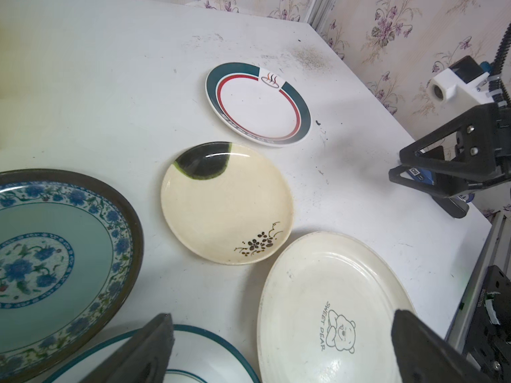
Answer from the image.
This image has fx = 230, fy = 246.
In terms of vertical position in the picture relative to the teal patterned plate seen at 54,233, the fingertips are further down.
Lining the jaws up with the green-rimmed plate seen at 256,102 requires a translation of 0.04m to the left and 0.05m up.
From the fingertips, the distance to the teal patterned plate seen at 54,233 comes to 0.22m.
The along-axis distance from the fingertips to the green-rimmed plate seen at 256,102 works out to 0.36m.
